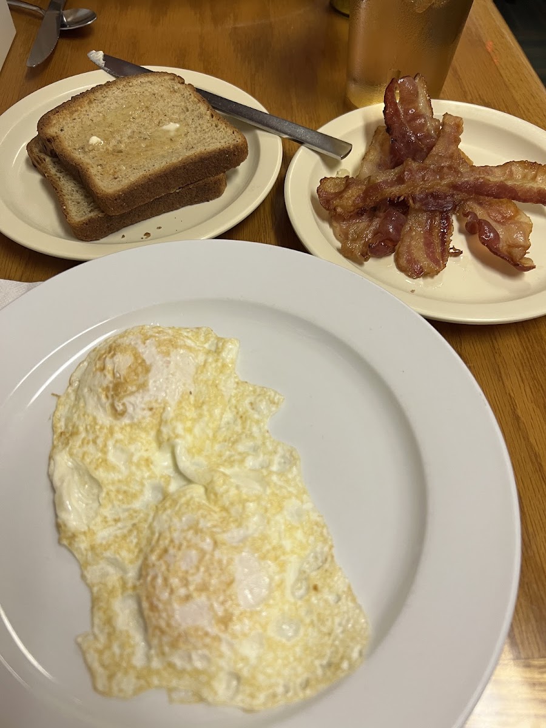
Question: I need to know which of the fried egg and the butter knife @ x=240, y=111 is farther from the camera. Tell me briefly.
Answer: The butter knife, by depth.

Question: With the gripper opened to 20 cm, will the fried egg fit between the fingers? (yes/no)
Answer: yes

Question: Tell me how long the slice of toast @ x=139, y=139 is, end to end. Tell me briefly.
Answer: Somewhere around 12.4 cm.

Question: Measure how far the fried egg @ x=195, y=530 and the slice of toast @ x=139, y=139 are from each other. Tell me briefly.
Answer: Around 24.9 cm.

